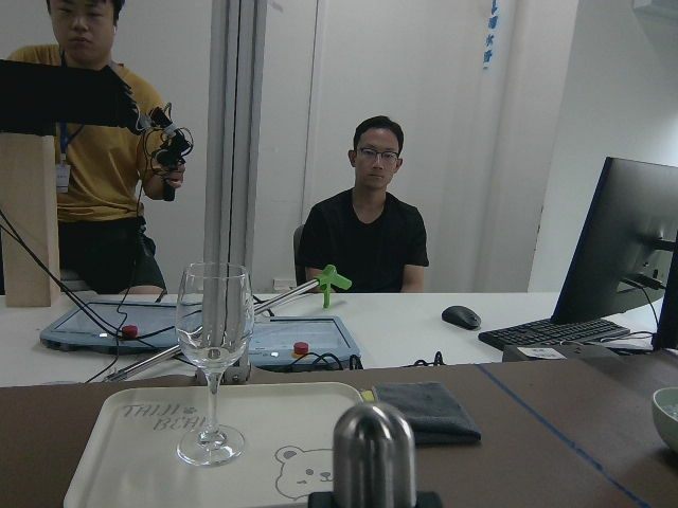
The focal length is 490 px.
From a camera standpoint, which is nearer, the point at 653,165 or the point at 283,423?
the point at 283,423

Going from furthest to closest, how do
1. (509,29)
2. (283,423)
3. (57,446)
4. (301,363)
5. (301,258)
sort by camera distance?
(509,29), (301,258), (301,363), (283,423), (57,446)

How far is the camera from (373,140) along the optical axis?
1.752m

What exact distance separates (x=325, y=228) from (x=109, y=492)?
1.411 meters

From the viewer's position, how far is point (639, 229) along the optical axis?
96.8 centimetres

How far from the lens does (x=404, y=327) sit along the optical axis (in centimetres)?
122.3

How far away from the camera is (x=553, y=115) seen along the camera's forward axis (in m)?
2.177

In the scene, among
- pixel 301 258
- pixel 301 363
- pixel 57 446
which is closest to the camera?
pixel 57 446

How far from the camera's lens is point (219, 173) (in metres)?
0.589

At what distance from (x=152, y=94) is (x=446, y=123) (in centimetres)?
169.5

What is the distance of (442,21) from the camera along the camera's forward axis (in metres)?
2.595

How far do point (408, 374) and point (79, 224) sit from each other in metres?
1.262

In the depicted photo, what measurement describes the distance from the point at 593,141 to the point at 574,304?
161.6 centimetres

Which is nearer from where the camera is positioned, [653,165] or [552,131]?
[653,165]

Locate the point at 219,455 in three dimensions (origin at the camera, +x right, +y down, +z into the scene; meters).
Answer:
(-0.123, 0.205, 0.507)

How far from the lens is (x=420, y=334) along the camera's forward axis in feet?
3.882

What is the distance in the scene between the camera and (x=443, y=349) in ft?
3.644

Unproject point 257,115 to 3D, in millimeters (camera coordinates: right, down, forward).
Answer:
(-96, -167, 582)

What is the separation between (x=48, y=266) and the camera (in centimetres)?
115.1

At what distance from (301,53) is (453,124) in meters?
0.925

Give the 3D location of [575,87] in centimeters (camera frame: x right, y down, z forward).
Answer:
(102.6, -73.8, 213.8)

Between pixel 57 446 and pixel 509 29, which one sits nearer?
pixel 57 446

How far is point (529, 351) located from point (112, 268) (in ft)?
3.926
